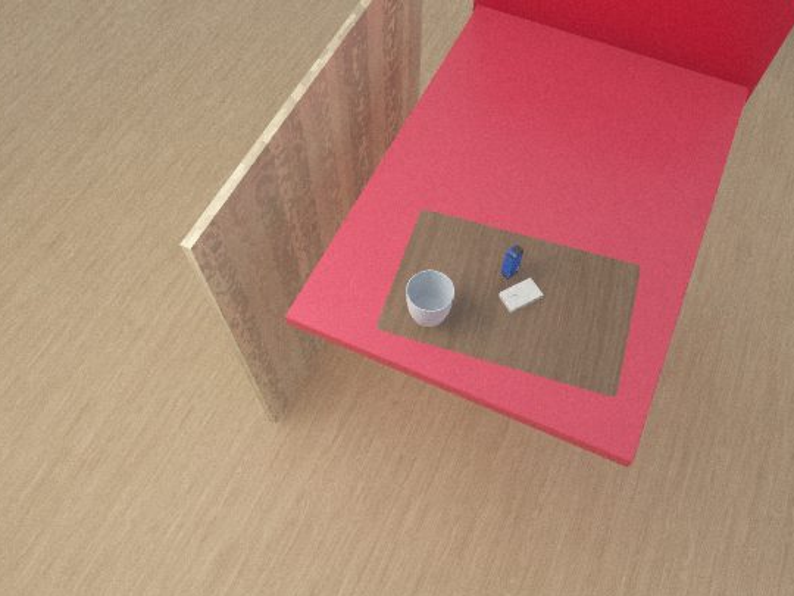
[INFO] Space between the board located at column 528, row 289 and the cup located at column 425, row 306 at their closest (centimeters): 9.5
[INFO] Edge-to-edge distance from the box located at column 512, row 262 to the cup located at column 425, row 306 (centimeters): 11.6
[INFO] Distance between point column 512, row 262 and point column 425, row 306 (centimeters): 17.0
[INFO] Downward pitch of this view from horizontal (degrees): 59
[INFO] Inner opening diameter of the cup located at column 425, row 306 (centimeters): 7.8
